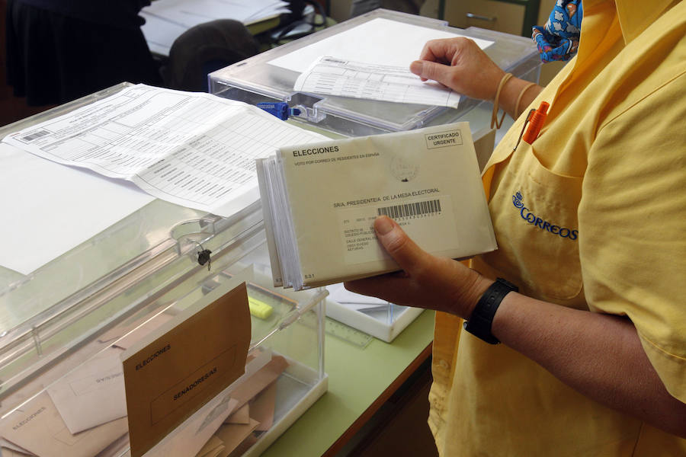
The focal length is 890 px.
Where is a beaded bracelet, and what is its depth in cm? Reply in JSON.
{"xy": [495, 102], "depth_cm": 117.2}
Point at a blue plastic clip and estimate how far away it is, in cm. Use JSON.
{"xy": [279, 110], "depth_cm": 117.8}
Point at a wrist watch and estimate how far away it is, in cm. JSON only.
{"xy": [488, 310], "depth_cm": 88.2}
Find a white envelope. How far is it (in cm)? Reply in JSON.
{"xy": [91, 392], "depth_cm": 94.5}
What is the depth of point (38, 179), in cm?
92.6
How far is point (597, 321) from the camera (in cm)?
83.2
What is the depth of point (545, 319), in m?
0.858
